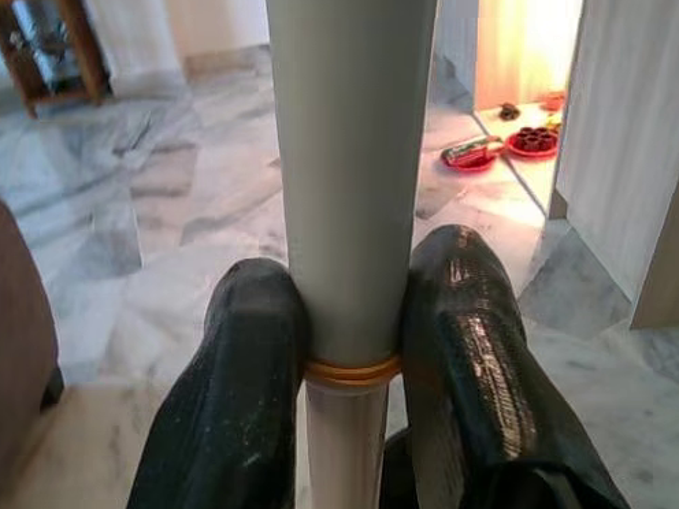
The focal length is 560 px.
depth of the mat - no mat in this image
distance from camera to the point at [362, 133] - 2.9 inches
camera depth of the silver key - silver key not visible
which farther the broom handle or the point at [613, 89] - the point at [613, 89]
